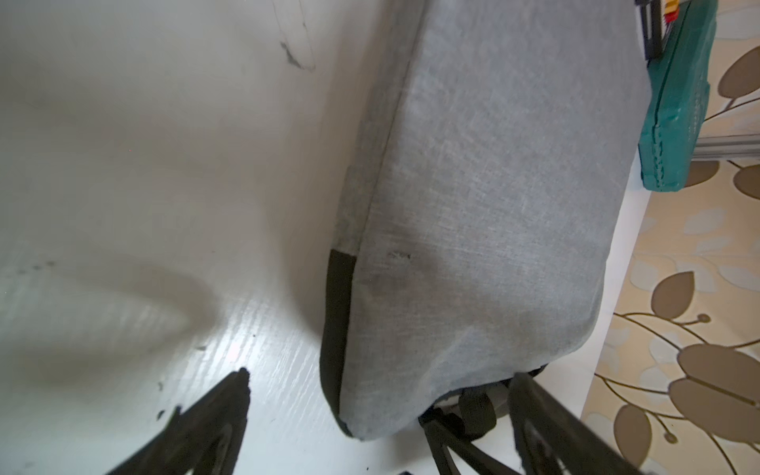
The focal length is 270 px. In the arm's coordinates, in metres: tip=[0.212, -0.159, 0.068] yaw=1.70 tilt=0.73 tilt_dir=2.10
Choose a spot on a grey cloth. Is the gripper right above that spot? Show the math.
Grey cloth: at (500, 131)
Spot straight below the gripper: (310, 322)
Offset right in the picture ≈ 0.074 m
Offset up in the picture ≈ 0.088 m
Picture right, in the arm's axes = (cos(yaw), sin(yaw)) = (cos(1.70), sin(1.70)) = (-0.129, 0.992)
Picture up, in the arm's axes = (-sin(yaw), cos(yaw)) = (-0.992, -0.129)
Move = offset right · picture right + offset up · picture up = 0.074 · (-0.129, 0.992) + 0.088 · (-0.992, -0.129) = (-0.097, 0.062) m
Goal = tip + move = (0.212, -0.159) + (-0.097, 0.062) = (0.115, -0.097) m
Length of the move = √((-0.097)² + 0.062²) = 0.115 m
Lined up (within 0.02 m)? 0.115 ≥ 0.02, so no
